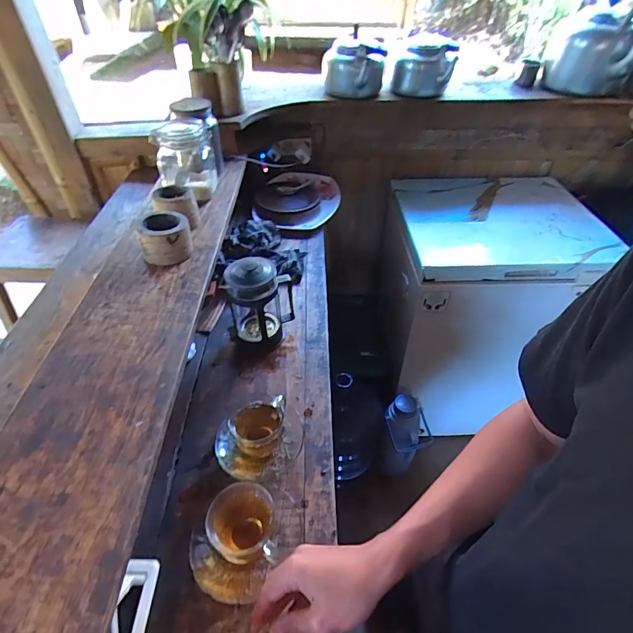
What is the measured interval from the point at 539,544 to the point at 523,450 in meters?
0.171

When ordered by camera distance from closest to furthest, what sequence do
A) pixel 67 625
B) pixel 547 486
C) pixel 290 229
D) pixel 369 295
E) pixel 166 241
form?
pixel 547 486, pixel 67 625, pixel 166 241, pixel 290 229, pixel 369 295

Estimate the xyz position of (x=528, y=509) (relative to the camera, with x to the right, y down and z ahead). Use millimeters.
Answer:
(152, 139, 284)

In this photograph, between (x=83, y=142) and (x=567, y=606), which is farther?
(x=83, y=142)

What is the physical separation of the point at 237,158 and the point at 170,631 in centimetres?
98.5

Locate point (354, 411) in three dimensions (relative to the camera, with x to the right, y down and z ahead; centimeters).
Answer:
(11.9, 29.6, 122.9)

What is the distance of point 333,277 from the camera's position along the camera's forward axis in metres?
1.646

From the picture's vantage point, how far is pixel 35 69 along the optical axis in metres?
1.199

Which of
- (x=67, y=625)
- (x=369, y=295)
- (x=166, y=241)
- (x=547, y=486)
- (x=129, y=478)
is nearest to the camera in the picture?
(x=547, y=486)

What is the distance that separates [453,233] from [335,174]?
0.464m

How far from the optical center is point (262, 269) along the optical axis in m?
0.682

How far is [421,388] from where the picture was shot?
136.1cm

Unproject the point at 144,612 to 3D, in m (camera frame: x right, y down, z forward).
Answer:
(-0.203, 0.348, 0.464)

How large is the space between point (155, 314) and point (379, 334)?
0.989 meters

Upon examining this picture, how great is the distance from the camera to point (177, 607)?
0.472 m

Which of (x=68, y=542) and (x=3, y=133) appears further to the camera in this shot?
(x=3, y=133)

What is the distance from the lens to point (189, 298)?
65.4 cm

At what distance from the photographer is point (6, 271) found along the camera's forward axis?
47.76 inches

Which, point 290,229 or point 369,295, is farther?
point 369,295

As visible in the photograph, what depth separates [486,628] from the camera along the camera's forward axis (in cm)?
30.0

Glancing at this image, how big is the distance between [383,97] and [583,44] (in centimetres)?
61.7

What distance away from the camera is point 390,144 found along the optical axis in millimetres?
1245

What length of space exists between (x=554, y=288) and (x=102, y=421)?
1.118 meters
